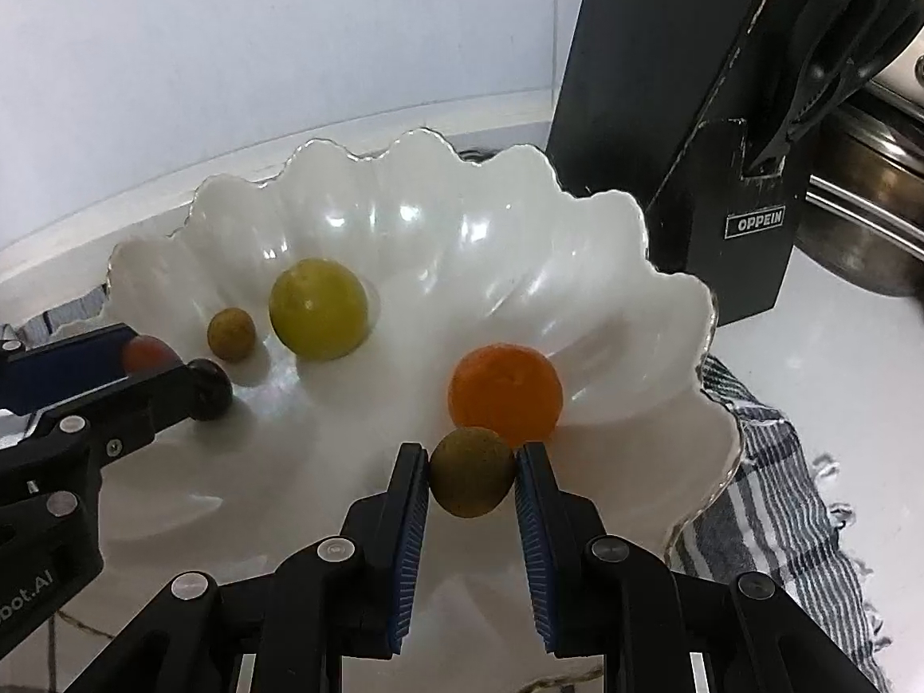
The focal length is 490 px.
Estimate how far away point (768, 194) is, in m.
0.194
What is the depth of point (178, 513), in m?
0.174
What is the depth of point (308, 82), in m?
0.272
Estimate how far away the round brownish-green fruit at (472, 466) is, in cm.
12.5
